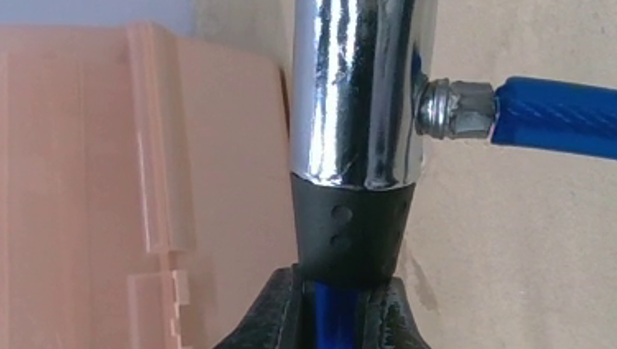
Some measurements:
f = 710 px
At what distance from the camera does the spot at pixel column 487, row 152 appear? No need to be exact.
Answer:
Around 35 cm.
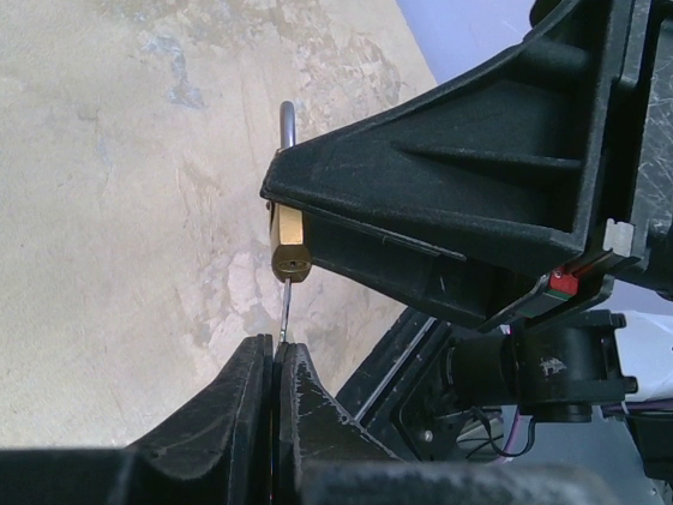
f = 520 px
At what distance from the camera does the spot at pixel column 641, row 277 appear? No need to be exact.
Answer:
Around 17 cm.
